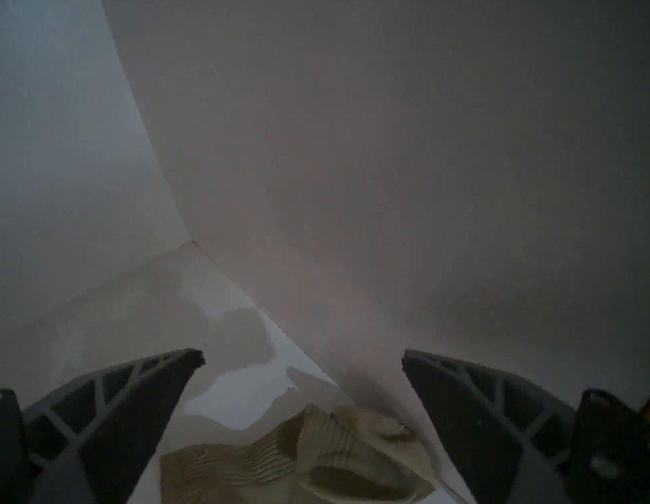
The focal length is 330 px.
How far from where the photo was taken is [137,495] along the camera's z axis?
18.3 cm

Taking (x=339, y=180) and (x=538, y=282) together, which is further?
(x=339, y=180)

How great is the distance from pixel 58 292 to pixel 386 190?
0.508m

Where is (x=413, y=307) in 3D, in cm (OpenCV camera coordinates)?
(3.6, 2.2, 13.0)

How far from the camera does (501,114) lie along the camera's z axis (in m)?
0.070

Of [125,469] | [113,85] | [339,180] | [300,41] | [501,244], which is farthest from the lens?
[113,85]

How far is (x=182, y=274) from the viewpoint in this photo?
43.3 centimetres

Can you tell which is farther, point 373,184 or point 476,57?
point 373,184

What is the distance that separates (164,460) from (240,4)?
0.840ft

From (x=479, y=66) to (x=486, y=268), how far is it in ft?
0.175

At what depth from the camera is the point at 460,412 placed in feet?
0.265

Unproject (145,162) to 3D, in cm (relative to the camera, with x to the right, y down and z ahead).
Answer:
(-25.2, -12.8, 42.9)

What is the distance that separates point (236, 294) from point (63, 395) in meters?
0.320

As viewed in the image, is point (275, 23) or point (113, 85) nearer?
point (275, 23)

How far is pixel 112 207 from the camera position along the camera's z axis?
0.421 m

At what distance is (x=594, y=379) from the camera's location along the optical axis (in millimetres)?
77

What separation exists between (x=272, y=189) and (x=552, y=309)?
0.146 m

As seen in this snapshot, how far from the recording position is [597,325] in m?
0.071

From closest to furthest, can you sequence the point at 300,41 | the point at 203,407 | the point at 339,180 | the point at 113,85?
the point at 300,41
the point at 339,180
the point at 203,407
the point at 113,85

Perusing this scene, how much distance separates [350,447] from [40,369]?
0.368 metres

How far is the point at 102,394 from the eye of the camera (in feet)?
0.219

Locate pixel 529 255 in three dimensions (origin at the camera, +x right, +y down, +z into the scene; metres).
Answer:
(0.052, 0.001, 0.080)

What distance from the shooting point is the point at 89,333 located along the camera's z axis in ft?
1.161
